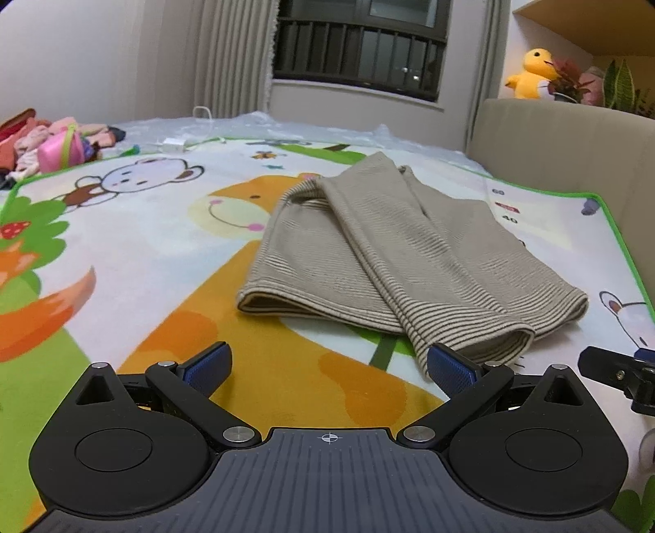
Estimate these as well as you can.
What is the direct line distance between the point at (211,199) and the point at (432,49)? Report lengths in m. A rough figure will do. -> My estimate is 2.3m.
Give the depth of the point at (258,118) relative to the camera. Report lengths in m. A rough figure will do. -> Somewhere near 1.2m.
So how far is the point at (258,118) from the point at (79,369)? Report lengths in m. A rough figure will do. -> Approximately 1.3m.
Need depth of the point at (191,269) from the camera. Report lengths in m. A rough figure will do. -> That's 0.2m.
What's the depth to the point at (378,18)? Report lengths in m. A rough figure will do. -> Its depth is about 1.7m.
